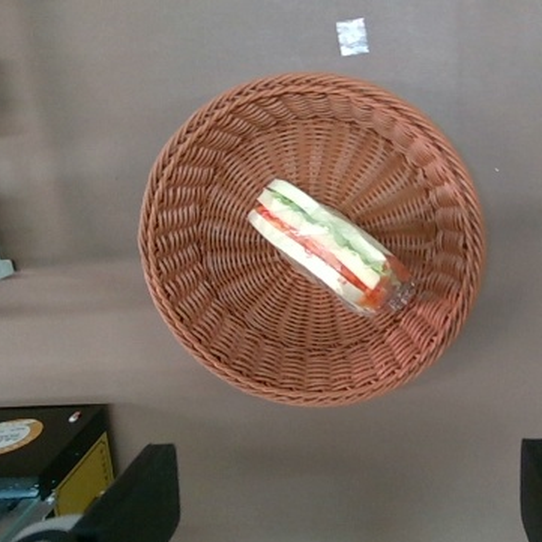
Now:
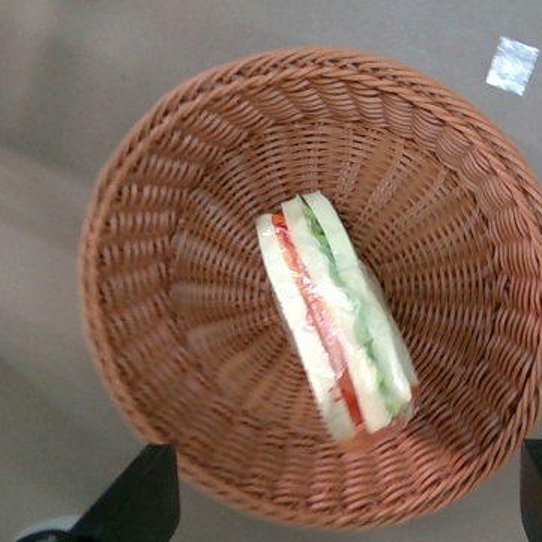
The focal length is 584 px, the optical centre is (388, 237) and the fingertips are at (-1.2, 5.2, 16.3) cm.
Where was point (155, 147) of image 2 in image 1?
[162, 205]
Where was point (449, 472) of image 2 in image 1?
[450, 308]
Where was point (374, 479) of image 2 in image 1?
[410, 342]
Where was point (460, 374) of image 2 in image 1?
[429, 248]
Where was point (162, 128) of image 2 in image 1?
[160, 190]
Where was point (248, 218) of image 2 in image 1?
[242, 221]
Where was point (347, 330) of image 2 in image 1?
[331, 243]
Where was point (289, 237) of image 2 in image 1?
[272, 215]
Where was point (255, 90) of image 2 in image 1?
[203, 137]
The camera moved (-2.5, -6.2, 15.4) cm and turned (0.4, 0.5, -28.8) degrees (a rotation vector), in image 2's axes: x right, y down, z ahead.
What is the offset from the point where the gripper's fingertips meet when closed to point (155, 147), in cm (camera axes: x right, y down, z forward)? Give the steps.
In image 1: (162, 205)
Lens distortion: small
With the camera's turn undone = (162, 205) rotated by (-0.4, -0.5, 28.8) degrees = (199, 102)
Parallax in y = 102 - 147 = -45 px
Pixels from centre = 102 - 237 = -135 px
Depth = (focal length * move down - pixels from centre * move ahead) / parallax = (584 * (-6.2) - (-135) * 15.4) / (-45) = (-3620.8 - (-2079)) / (-45) = -1541.8 / (-45) = 34.3 cm
Right of the camera: about -13.8 cm
Down from the camera: about -5.3 cm
Offset = (right, down, depth) - fingertips = (-13.8, -5.3, 34.3) - (-1.2, 5.2, 16.3) = (-12.6, -10.5, 18.0) cm
Between the fingers? no
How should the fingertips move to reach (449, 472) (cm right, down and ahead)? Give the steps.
In image 1: (450, 308)
Lens distortion: small
With the camera's turn undone = (450, 308) rotated by (-0.4, -0.5, 28.8) degrees = (402, 332)
Parallax in y = 332 - 472 = -140 px
Pixels from centre = 332 - 237 = 95 px
Depth = (focal length * move down - pixels from centre * move ahead) / parallax = (584 * (-6.2) - 95 * 15.4) / (-140) = (-3620.8 - 1463) / (-140) = -5083.8 / (-140) = 36.3 cm
Right of the camera = (x - centre x) * depth / focal length = (449 - 388) * 36.3 / 584 = 3.8 cm
Down from the camera = (y - centre y) * depth / focal length = (472 - 237) * 36.3 / 584 = 14.6 cm
Offset = (right, down, depth) - fingertips = (3.8, 14.6, 36.3) - (-1.2, 5.2, 16.3) = (5.0, 9.4, 20.0) cm
Between the fingers? no
